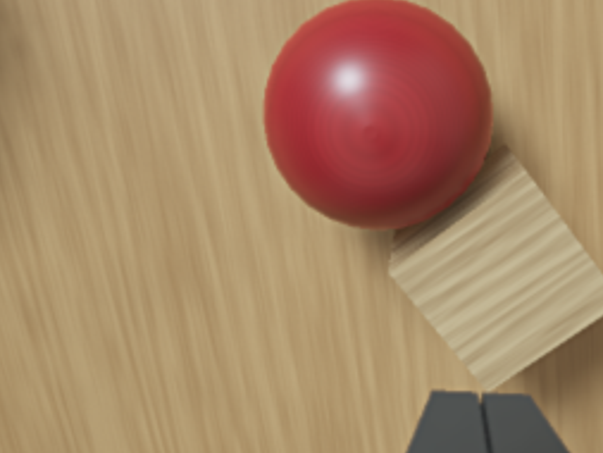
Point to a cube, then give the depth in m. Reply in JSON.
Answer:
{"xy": [499, 272], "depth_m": 0.131}

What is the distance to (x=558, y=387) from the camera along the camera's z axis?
0.172 m

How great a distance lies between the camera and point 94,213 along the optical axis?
0.594 feet

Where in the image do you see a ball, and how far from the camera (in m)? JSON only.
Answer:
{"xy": [377, 113], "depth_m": 0.115}

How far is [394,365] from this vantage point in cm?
17.9

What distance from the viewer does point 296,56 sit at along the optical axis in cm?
12.3

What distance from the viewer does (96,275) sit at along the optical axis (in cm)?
18.6

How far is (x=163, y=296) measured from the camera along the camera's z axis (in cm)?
18.4

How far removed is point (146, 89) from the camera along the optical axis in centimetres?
17.0
